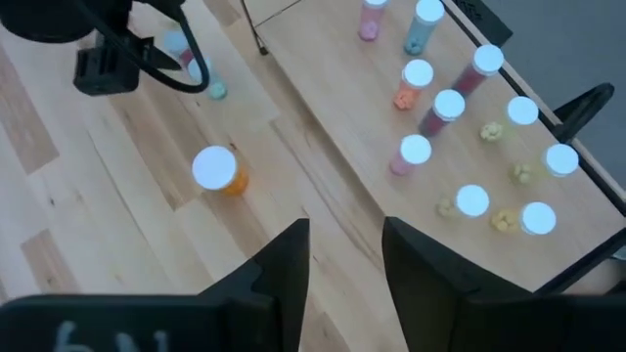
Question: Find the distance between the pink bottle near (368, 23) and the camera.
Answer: 33.7 centimeters.

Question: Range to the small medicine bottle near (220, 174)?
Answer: 31.8 centimeters.

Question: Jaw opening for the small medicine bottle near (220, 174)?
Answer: 4.2 centimeters.

